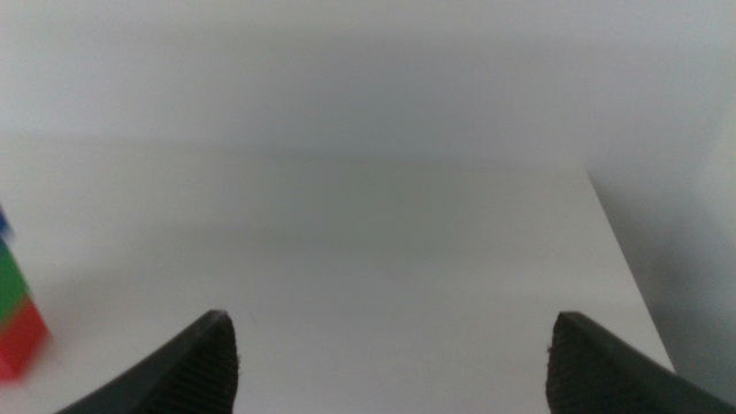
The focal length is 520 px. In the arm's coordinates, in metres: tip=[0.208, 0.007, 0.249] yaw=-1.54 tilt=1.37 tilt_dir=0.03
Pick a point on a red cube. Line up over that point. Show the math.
Red cube: at (21, 343)
Going straight down, the gripper lands: below the picture
Error right in the picture ≈ -0.265 m
Error up in the picture ≈ 0.192 m
Picture right, in the arm's axes = (cos(yaw), sin(yaw)) = (cos(-1.54), sin(-1.54)) = (0.031, -1.000)
Picture up, in the arm's axes = (-sin(yaw), cos(yaw)) = (1.000, 0.031)
Move = error right × picture right + error up × picture up = -0.265 × (0.031, -1.000) + 0.192 × (1.000, 0.031) = (0.184, 0.271) m
Goal = tip + move = (0.208, 0.007) + (0.184, 0.271) = (0.392, 0.278) m
Length of the move = √(0.184² + 0.271²) = 0.328 m
Lined up to begin with (within 0.02 m)? 0.328 ≥ 0.02, so no
